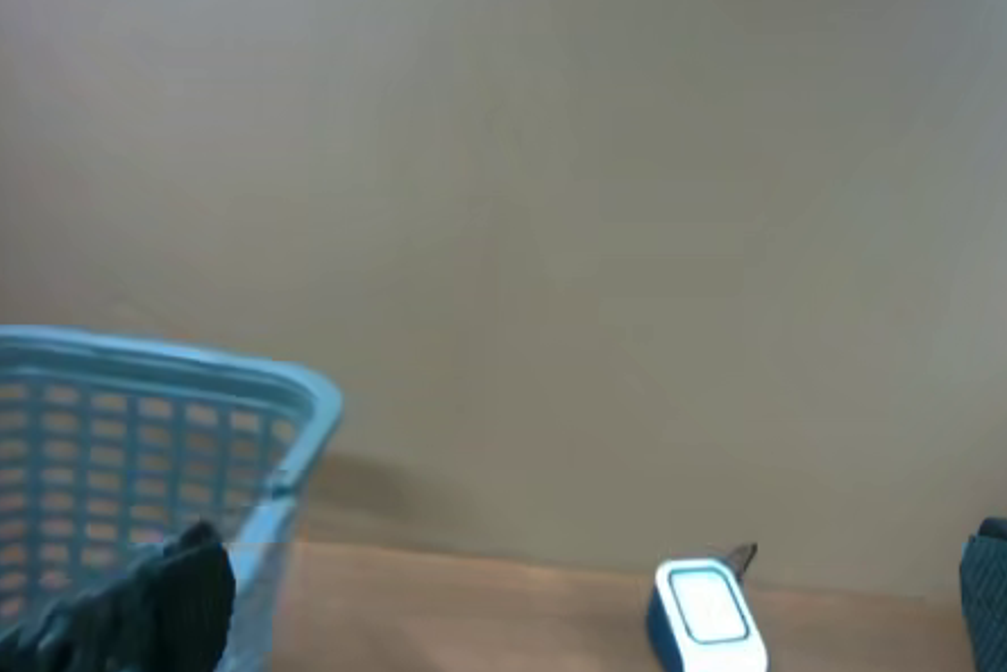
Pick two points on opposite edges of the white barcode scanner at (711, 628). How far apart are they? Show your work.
Real size ≈ 10.2 cm
Edge pixels: (650, 635), (754, 624)
Size in pixels = √((754 - 650)² + (635 - 624)²) = 105 px
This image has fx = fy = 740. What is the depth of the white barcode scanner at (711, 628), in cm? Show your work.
Distance from the camera = focal length · real size / size in pixels = 740 · 10.2 / 105 = 71.9 cm
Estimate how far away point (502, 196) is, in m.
0.712
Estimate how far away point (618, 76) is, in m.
0.686
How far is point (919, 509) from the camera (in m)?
0.881
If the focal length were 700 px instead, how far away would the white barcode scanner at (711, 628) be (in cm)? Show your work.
Distance from the camera = focal length · real size / size in pixels = 700 · 10.2 / 105 = 68.0 cm
